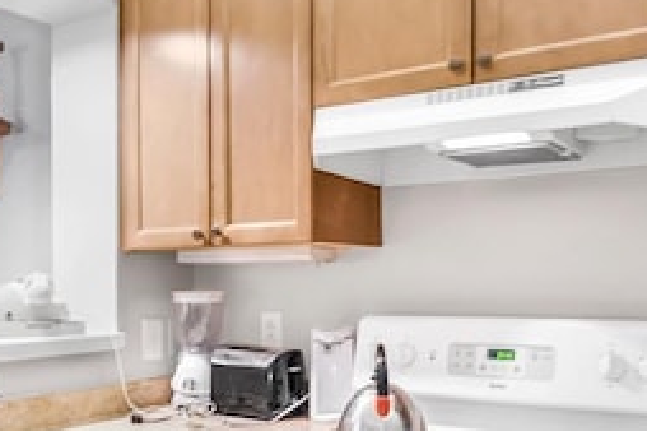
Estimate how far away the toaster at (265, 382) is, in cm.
213.3
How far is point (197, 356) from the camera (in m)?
2.295
